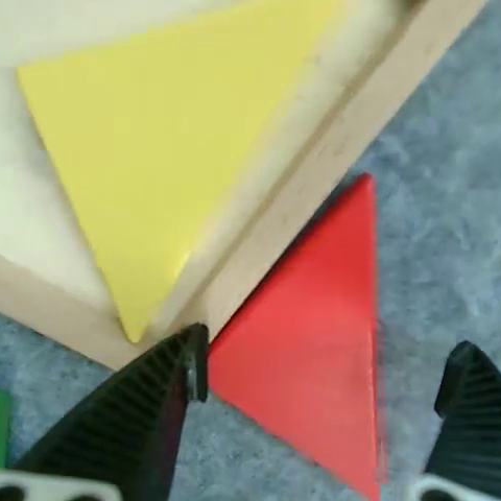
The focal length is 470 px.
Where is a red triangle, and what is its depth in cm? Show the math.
Location: (291, 360)
Opposite edges: (217, 340), (375, 337)
Apparent size = sqrt((375 - 217)**2 + (340 - 337)**2) = 158 px
Real size ~ 3.7 cm
Distance = focal length * real size / apparent size = 470 * 3.7 / 158 = 11.0 cm
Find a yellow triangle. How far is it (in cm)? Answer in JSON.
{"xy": [152, 119], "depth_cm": 9.6}
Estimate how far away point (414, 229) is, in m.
0.108
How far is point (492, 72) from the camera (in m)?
0.095
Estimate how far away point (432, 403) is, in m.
0.127
